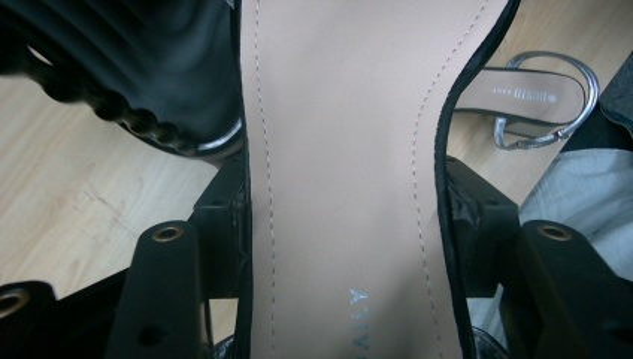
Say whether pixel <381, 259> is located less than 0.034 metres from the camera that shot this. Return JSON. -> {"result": false}
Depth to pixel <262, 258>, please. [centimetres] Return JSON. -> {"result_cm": 8.0}
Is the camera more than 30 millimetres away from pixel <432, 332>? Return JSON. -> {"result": true}
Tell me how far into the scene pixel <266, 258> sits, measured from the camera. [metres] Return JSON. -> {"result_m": 0.080}
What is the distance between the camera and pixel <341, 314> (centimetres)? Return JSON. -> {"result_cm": 7.8}
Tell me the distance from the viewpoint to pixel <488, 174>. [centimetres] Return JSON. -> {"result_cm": 34.6}
